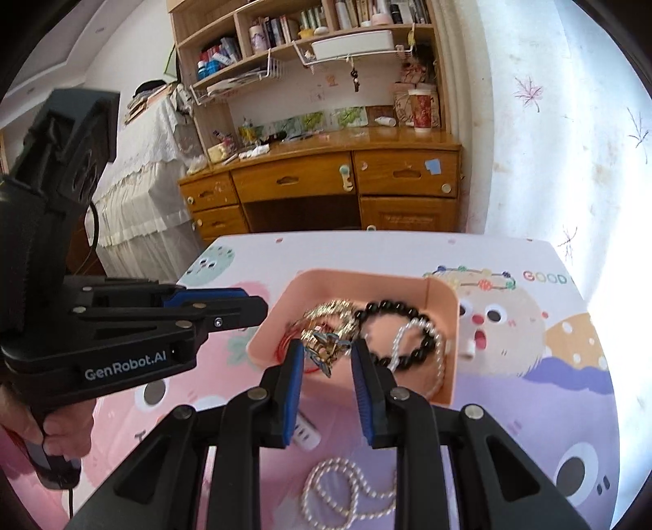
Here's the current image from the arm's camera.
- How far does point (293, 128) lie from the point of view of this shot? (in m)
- About 1.179 m
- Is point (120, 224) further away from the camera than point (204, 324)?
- Yep
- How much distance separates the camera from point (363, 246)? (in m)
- About 0.380 m
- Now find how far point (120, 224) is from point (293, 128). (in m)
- About 1.215 m
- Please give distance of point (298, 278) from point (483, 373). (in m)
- About 0.219 m
